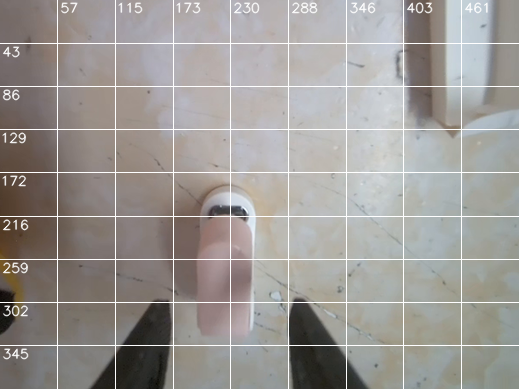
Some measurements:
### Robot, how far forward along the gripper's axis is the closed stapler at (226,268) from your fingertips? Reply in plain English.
0.020 m in the pointing direction.

